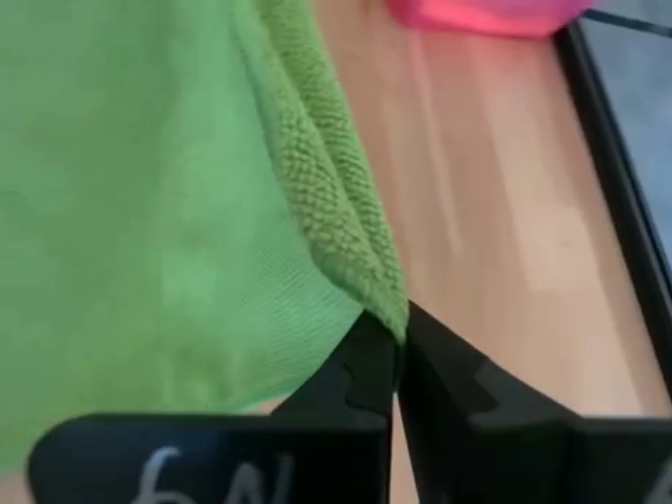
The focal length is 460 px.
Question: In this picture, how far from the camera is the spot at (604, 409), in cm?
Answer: 31.0 cm

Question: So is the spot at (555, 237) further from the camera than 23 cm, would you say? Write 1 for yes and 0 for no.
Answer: 1

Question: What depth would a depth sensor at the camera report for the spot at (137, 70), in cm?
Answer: 26.5 cm

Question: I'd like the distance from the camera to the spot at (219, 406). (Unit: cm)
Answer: 20.9 cm

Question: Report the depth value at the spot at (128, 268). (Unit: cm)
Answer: 22.9 cm

